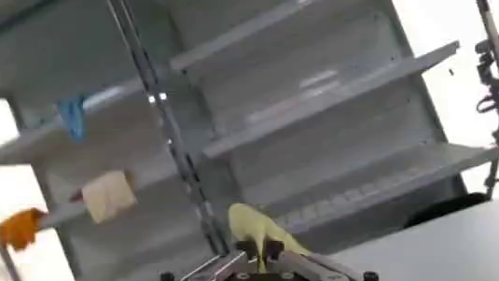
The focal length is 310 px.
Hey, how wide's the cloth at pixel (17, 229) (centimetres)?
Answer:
12.5 cm
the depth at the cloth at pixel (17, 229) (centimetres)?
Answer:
120.3 cm
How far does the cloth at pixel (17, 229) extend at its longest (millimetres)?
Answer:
182 mm
